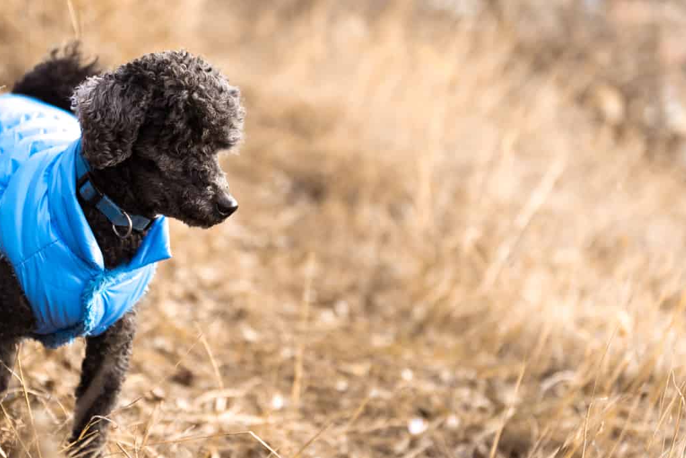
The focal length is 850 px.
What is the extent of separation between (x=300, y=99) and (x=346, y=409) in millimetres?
4348

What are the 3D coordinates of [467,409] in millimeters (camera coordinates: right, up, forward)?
(683, -994, 4768)

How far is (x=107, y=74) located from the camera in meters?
2.76

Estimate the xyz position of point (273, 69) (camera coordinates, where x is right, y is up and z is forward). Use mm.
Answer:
(-753, 1718, 9149)

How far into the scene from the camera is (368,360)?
5116mm

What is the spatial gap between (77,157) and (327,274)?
3470mm

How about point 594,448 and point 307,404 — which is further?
point 307,404

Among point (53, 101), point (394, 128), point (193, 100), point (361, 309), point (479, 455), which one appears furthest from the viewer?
point (394, 128)

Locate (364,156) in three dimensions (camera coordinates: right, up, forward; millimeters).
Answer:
(179, 631, 7439)

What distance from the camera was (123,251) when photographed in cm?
286

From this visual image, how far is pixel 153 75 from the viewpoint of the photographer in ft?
8.77

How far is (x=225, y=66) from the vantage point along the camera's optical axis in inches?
343

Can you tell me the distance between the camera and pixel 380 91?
26.5 ft

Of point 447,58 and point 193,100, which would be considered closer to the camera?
point 193,100

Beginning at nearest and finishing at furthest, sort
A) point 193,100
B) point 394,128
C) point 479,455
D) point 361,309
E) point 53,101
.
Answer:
1. point 193,100
2. point 53,101
3. point 479,455
4. point 361,309
5. point 394,128

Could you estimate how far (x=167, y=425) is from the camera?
12.3 ft

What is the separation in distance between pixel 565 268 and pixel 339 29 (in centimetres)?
479

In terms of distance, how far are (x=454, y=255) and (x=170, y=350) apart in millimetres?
2374

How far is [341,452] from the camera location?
4.17m

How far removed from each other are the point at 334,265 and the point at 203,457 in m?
2.80

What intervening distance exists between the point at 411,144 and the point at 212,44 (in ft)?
9.03

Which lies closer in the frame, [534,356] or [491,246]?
[534,356]

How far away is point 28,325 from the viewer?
2.86 meters
